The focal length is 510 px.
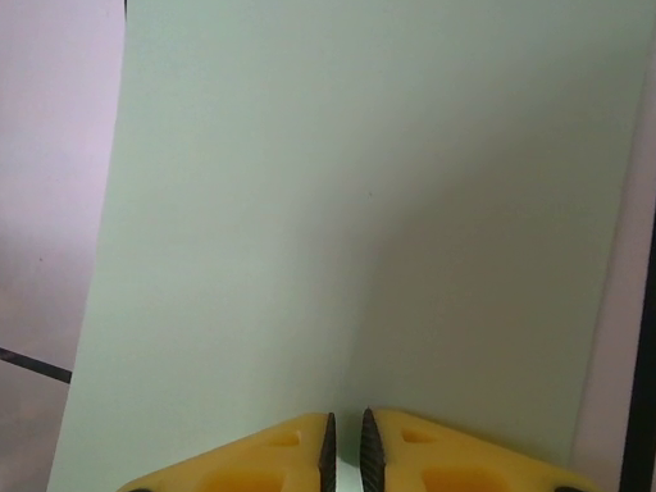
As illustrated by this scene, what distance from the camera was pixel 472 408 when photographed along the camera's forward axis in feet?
0.271

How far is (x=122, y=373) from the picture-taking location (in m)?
0.127

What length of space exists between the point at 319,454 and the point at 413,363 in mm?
23

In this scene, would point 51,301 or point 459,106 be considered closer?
point 459,106

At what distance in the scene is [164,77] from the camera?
0.105 metres

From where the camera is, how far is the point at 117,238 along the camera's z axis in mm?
120

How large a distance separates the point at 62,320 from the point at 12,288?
23mm

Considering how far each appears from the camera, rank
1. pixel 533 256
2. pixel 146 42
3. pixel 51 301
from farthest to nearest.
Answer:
1. pixel 51 301
2. pixel 146 42
3. pixel 533 256

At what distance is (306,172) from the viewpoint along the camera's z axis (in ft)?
0.300

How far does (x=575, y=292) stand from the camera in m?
0.072

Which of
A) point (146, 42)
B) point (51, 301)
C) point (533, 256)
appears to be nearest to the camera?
point (533, 256)

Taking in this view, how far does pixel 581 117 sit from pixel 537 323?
3.0 cm

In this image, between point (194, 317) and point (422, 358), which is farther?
point (194, 317)

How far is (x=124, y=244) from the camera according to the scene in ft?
0.389

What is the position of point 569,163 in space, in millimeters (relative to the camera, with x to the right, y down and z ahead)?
(34, -12, 70)

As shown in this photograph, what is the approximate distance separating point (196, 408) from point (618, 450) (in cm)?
8.5

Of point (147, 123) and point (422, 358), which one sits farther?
point (147, 123)

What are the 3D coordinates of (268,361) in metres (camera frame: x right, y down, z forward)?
(-0.012, 0.024, 0.103)

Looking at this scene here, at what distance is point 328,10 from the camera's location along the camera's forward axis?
85 mm

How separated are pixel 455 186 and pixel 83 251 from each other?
9.5 cm

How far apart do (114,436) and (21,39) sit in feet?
0.338

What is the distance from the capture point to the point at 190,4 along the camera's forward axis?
0.324 ft

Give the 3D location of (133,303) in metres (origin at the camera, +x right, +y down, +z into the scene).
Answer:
(-0.046, 0.013, 0.120)
